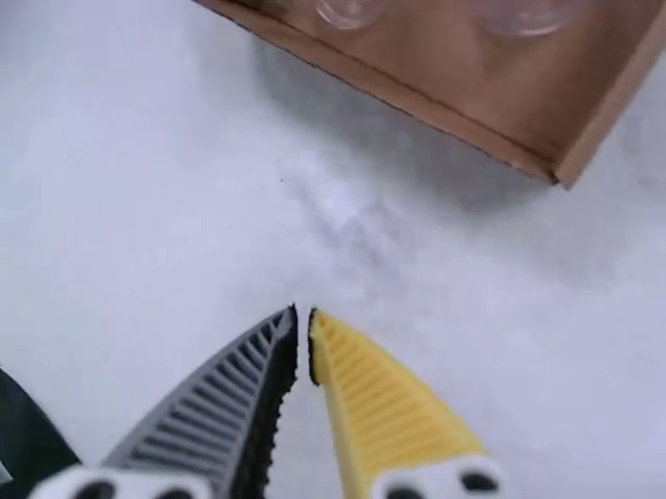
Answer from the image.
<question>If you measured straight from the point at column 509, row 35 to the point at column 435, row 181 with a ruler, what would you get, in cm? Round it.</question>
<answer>6 cm</answer>
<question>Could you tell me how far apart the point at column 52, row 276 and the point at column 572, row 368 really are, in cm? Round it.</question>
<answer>30 cm</answer>
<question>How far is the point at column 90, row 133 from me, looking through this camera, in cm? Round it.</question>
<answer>26 cm</answer>
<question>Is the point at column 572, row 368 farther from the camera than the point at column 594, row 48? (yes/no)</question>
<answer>yes</answer>
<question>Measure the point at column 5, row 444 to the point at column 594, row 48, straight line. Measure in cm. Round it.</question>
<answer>42 cm</answer>
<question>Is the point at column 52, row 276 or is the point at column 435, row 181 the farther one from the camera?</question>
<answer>the point at column 52, row 276</answer>
